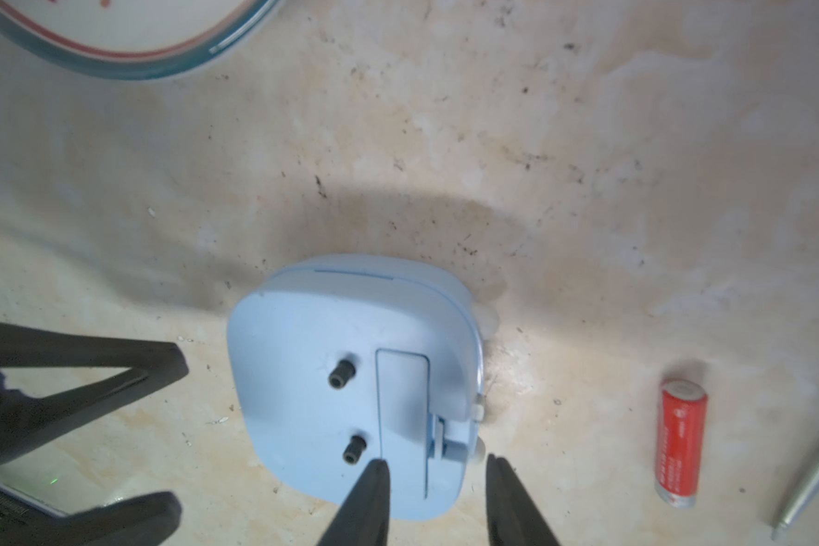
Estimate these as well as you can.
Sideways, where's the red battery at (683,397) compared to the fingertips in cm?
Right by 8.6 centimeters.

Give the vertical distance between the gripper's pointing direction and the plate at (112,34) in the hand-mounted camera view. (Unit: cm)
Up by 11.1 centimeters.

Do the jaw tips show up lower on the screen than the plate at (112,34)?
Yes.

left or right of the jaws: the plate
Left.

